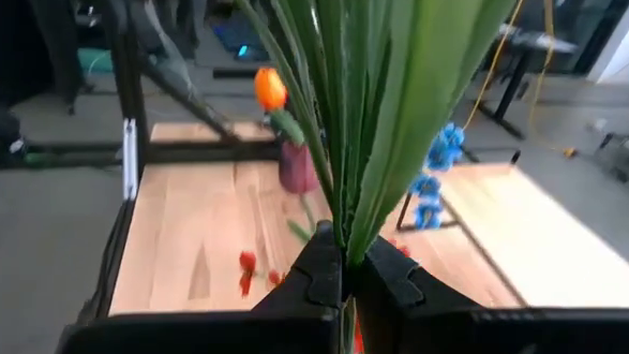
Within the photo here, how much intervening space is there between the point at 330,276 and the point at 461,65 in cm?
5.2

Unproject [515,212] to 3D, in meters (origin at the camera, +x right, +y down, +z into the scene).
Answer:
(0.311, 0.055, 0.530)

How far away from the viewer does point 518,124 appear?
308.4cm

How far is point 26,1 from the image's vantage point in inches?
88.83

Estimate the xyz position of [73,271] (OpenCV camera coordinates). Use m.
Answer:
(-0.998, 0.392, 1.432)

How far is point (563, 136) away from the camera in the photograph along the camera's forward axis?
3003 mm

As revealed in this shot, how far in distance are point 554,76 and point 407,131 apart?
17.498 ft

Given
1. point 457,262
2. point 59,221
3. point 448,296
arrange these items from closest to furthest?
point 448,296 → point 457,262 → point 59,221

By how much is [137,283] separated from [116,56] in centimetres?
39.5

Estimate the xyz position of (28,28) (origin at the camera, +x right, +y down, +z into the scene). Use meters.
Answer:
(-1.919, -0.996, 2.318)

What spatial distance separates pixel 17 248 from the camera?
4.898 feet

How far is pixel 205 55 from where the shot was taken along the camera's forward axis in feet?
3.85

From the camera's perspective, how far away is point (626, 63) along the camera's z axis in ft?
12.25

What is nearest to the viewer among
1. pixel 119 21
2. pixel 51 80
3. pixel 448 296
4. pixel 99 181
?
pixel 448 296

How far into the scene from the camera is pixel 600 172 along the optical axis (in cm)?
258.6

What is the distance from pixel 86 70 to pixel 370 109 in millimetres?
3558

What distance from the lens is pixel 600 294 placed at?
41.7 cm

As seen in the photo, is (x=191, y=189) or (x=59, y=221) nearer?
(x=191, y=189)

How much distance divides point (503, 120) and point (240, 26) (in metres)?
2.63

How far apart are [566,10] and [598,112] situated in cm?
109.3

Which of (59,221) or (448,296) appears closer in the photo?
(448,296)

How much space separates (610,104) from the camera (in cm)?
375.1

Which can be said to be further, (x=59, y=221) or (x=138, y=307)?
(x=59, y=221)
